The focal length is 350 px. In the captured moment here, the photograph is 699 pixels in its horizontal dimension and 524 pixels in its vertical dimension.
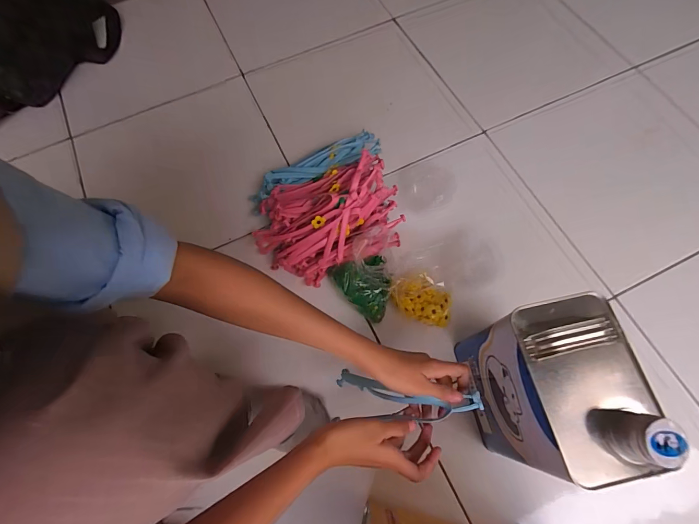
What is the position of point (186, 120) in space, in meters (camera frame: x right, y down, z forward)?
(-0.336, -0.291, 0.726)

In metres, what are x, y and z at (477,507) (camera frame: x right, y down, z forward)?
(0.180, 0.345, 0.497)

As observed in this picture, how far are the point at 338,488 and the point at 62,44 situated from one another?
101.6 cm

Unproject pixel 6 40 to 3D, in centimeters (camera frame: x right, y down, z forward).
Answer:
(-67.9, -43.8, 69.9)

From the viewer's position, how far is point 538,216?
0.714 metres

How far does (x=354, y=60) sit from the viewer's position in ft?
2.801

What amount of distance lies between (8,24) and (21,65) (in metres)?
0.078

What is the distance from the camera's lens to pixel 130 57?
0.865 metres

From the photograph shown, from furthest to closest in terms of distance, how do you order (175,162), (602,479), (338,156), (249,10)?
(249,10) → (175,162) → (338,156) → (602,479)

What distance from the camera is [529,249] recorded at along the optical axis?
2.357 ft

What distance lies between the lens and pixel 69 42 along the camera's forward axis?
2.434 ft

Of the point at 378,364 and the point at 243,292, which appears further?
the point at 378,364

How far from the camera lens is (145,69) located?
883 mm

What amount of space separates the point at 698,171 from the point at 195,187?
1.084 m

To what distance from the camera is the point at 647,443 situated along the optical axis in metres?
0.292

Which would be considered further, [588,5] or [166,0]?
[588,5]

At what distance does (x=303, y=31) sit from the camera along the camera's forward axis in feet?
3.452

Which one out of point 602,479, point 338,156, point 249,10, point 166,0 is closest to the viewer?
point 602,479

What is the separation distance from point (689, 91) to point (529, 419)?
954 millimetres

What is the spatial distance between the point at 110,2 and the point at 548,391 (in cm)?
118.6

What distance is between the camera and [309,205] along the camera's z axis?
1.965 feet

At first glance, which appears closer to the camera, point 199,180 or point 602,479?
point 602,479

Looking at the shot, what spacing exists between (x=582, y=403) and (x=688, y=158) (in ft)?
2.472
